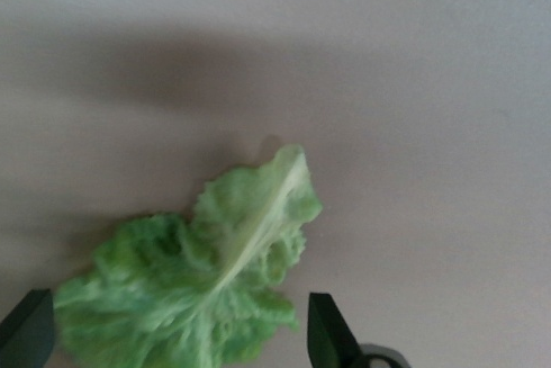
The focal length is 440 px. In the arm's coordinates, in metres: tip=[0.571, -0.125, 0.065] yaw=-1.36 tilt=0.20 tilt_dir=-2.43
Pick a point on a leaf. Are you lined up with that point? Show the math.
Leaf: pixel (199, 295)
Where the gripper would land: (178, 222)
Gap right in the picture ≈ 0.009 m
Gap up in the picture ≈ -0.034 m
Picture right, in the arm's axes = (cos(yaw), sin(yaw)) = (cos(-1.36), sin(-1.36)) = (0.209, -0.978)
Picture up, in the arm's axes = (-sin(yaw), cos(yaw)) = (0.978, 0.209)
Move = gap right × picture right + gap up × picture up = 0.009 × (0.209, -0.978) + (-0.034) × (0.978, 0.209) = (-0.031, -0.016) m
Goal = tip + move = (0.571, -0.125) + (-0.031, -0.016) = (0.540, -0.141) m
Length of the move = √((-0.031)² + (-0.016)²) = 0.035 m
Lined up (within 0.02 m)? 0.035 ≥ 0.02, so no
